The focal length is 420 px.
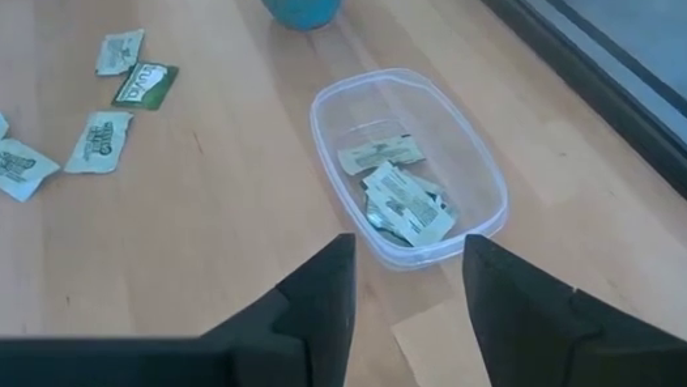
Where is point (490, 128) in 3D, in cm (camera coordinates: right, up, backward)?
(12.1, 5.3, -34.2)

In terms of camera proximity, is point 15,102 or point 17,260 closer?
point 17,260

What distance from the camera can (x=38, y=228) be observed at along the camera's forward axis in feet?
0.98

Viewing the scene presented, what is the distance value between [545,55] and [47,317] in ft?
1.44

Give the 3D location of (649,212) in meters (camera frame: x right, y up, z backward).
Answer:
(0.222, -0.014, -0.292)

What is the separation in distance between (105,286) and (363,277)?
0.533 feet

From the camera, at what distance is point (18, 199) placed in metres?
0.31

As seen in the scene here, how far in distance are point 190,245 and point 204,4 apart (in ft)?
0.92

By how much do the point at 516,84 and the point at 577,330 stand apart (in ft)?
1.16

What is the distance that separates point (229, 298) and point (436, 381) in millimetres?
133

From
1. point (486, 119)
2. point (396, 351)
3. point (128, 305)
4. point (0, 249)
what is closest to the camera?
point (396, 351)

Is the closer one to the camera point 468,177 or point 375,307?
point 375,307

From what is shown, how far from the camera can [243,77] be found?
38.1 centimetres

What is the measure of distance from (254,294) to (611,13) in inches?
82.85

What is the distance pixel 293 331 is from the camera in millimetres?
62

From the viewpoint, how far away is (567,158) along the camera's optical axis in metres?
0.32

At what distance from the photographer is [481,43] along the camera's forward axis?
0.40m

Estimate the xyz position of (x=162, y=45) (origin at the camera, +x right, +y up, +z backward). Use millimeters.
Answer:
(-170, 140, -409)

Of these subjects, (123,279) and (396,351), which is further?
(123,279)

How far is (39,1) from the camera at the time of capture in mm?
453

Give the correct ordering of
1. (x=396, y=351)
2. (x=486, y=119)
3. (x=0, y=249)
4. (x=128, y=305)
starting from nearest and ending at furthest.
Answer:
(x=396, y=351), (x=128, y=305), (x=0, y=249), (x=486, y=119)

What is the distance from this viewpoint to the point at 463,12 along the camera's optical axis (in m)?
0.43

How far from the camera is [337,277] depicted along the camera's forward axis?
0.264ft
